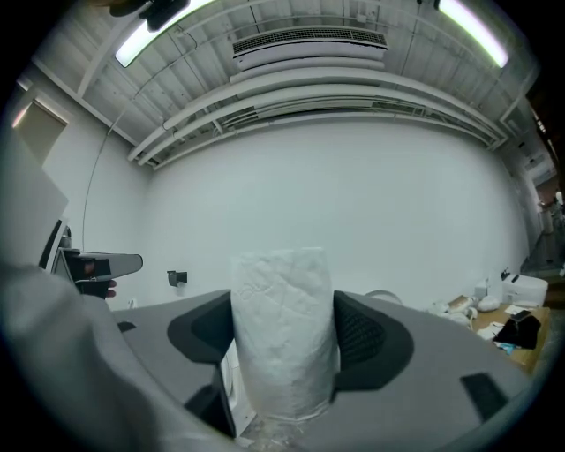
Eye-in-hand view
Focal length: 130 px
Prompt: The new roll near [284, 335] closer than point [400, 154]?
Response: Yes

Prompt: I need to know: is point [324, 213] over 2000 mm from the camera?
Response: No

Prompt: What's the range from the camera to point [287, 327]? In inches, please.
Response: 2.6 in

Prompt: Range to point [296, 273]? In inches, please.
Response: 3.0 in

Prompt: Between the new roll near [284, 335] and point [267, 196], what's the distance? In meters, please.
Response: 1.033 m

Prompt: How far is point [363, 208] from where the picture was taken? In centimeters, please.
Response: 87.7 cm

